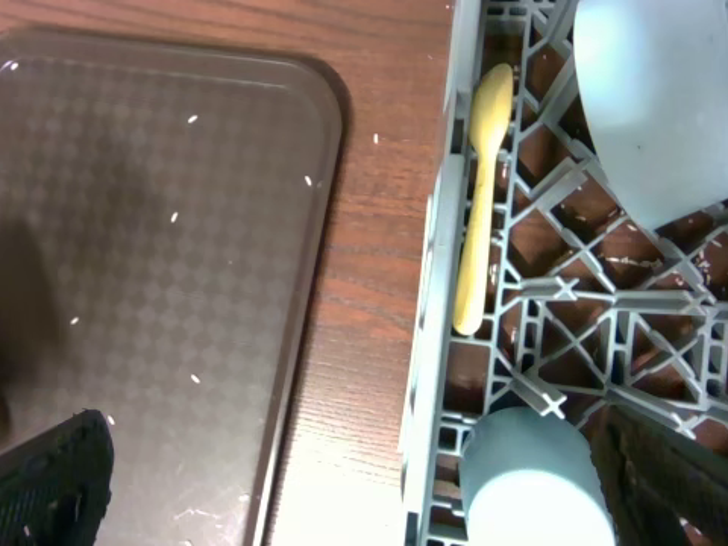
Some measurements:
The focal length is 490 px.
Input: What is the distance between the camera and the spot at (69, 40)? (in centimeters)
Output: ~35.7 cm.
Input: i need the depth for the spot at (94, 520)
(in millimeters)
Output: ~88 mm.
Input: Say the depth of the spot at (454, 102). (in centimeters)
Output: ~22.2 cm.
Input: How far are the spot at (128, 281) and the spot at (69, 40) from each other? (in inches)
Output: ~7.5 in.
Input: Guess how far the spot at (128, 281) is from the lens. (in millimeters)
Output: ~341 mm.
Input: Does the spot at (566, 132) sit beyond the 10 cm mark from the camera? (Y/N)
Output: Y.
